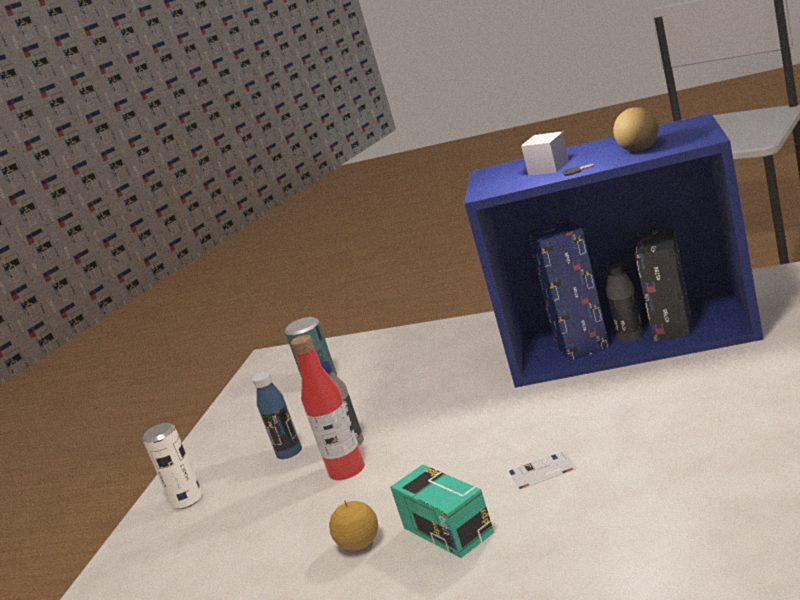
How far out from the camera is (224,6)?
555.6 centimetres

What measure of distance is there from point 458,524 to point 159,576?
468mm

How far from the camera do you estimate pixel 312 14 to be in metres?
6.183

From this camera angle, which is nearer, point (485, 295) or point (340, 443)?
point (340, 443)

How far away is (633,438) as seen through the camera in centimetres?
142.6

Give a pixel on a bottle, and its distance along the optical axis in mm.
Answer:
(327,414), 1507 mm

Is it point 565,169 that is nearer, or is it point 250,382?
point 565,169

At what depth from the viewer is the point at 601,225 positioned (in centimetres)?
171.3

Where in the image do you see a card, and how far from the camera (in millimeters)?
[542,469], 1418 millimeters

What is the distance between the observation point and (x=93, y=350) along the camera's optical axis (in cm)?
443.5

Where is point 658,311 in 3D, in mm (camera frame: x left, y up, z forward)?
(-416, -19, 1619)

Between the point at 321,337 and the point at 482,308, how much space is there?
1831mm

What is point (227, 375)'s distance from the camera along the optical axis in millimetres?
3737

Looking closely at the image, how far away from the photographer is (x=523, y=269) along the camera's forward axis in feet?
5.781

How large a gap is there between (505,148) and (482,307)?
7.104 ft

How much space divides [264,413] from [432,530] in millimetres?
430

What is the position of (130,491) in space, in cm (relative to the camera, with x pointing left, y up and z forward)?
(83.2, -59.1, 310.6)

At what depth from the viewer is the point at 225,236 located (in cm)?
551.3

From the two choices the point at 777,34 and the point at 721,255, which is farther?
the point at 777,34
